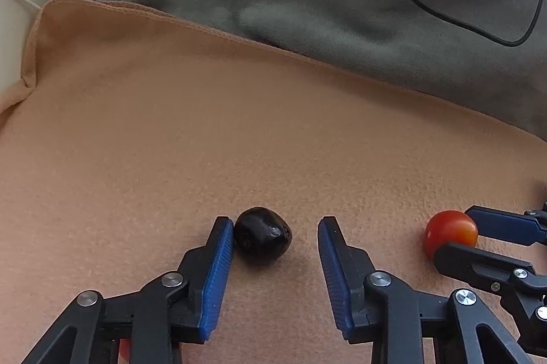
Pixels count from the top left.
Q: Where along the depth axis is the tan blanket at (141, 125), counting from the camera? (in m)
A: 0.150
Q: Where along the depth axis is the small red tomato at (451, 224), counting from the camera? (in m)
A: 0.134
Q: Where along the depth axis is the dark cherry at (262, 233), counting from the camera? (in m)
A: 0.114
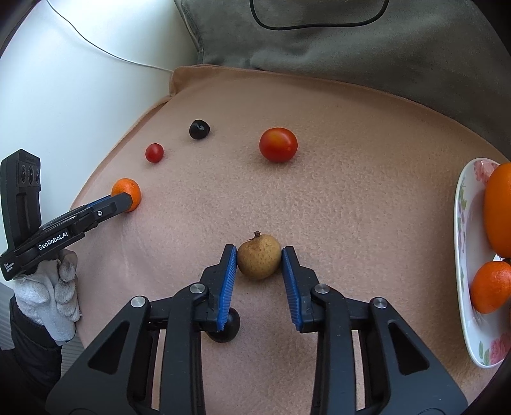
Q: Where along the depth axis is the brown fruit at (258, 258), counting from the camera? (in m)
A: 0.110
